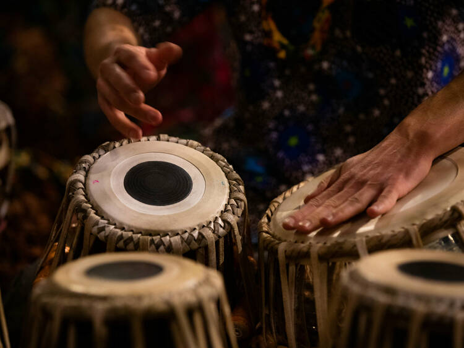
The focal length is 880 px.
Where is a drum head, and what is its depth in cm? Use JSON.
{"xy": [129, 275], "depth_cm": 69.3}
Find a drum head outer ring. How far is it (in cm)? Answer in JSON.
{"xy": [128, 295], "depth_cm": 66.2}
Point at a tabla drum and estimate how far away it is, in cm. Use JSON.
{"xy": [154, 207], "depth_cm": 87.7}
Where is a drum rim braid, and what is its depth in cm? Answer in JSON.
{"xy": [166, 238], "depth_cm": 84.2}
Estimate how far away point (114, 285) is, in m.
0.67
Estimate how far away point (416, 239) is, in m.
0.78
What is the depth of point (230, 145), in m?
1.15
